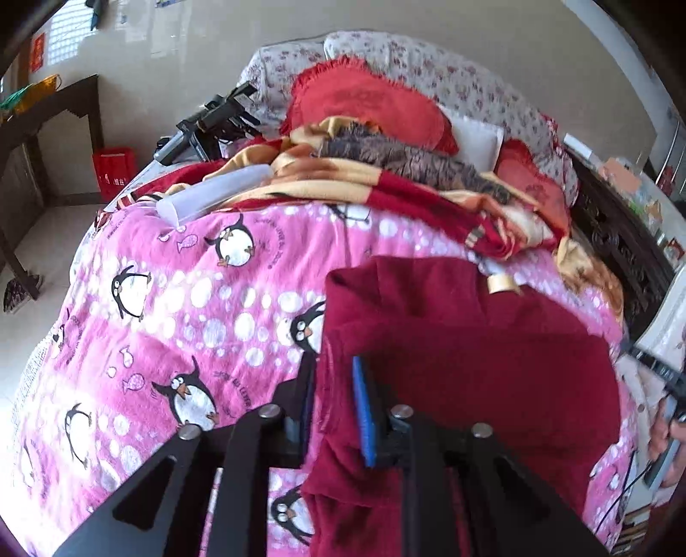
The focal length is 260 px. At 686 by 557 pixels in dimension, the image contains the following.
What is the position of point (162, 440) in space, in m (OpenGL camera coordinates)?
(-0.113, -0.099, -0.128)

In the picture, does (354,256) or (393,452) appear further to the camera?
(354,256)

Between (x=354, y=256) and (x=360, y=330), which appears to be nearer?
(x=360, y=330)

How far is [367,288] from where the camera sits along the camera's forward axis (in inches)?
7.10

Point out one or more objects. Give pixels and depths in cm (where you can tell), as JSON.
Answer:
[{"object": "rumpled red-and-yellow blanket", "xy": [386, 180], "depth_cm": 25.7}, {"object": "dark red garment", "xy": [472, 343]}, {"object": "fleecy pink penguin blanket", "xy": [172, 279], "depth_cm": 19.8}]

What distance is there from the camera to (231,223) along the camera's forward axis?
220 millimetres

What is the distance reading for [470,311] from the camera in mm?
203

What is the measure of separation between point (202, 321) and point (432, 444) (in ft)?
0.590

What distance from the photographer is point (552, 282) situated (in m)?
0.281

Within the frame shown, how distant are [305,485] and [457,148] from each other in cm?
68.3

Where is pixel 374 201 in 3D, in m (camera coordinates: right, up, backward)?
(0.042, 0.092, -0.250)

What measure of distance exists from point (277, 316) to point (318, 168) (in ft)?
0.562

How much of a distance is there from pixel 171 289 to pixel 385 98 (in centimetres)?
57.5

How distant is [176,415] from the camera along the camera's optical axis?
0.467 feet

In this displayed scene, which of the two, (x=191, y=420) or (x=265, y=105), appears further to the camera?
(x=265, y=105)

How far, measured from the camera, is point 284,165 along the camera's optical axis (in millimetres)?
314

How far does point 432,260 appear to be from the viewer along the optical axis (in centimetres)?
21.5

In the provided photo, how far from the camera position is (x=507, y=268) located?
10.76 inches
